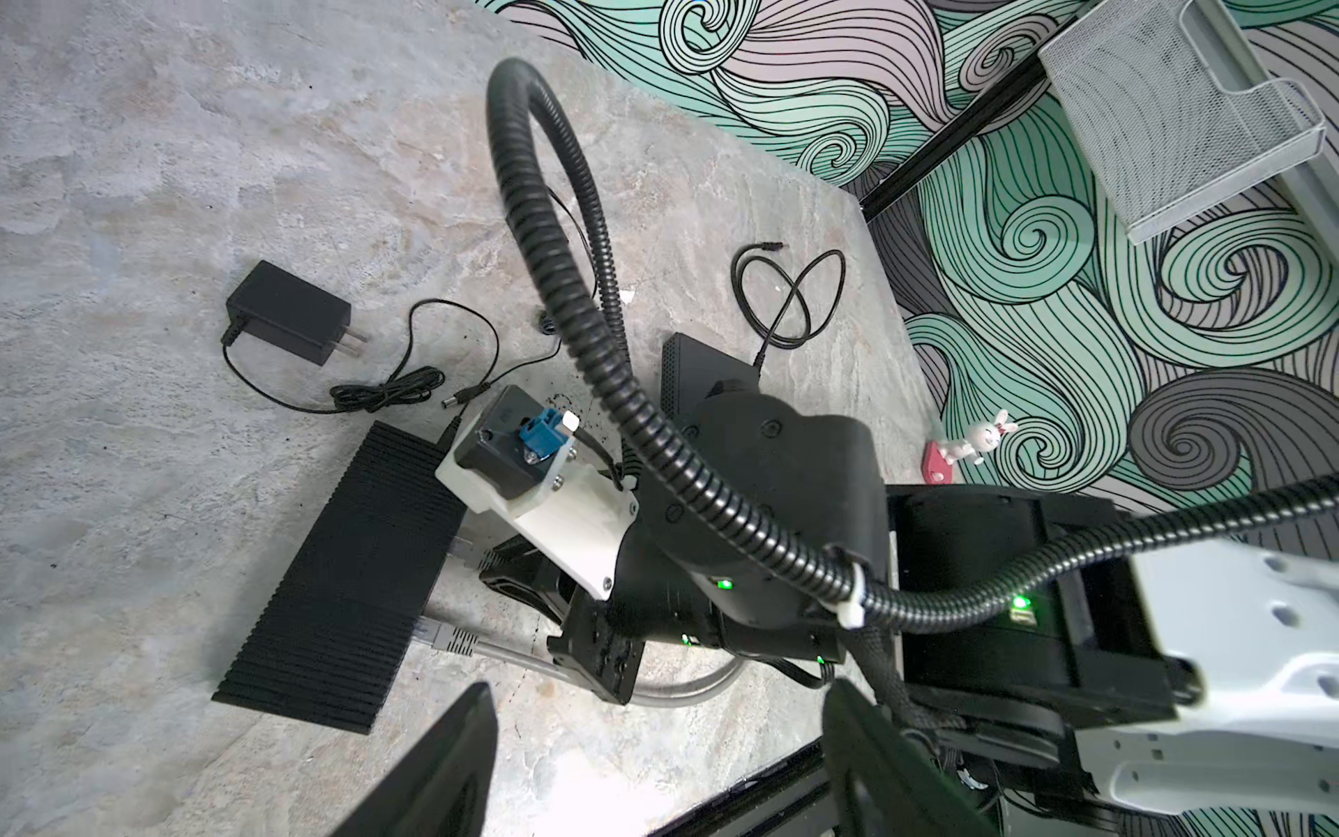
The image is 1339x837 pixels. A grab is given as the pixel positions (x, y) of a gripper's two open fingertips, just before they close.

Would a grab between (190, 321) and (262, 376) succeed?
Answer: Yes

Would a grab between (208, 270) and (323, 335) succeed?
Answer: No

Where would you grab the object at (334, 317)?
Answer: [[198, 335], [370, 335]]

